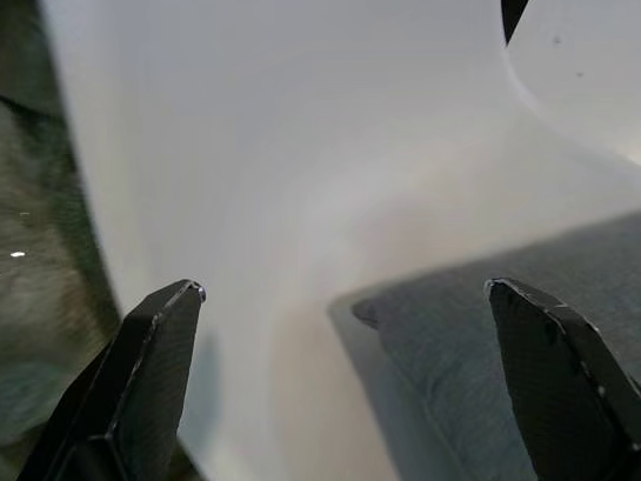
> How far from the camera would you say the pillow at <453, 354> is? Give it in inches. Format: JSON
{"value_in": 11.8}
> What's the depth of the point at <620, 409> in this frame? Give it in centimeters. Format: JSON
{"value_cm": 7.1}
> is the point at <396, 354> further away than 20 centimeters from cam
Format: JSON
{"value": true}
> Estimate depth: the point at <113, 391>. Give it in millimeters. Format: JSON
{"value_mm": 72}
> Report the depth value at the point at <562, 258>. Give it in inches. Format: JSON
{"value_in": 11.7}
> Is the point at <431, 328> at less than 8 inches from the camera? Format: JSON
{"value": false}
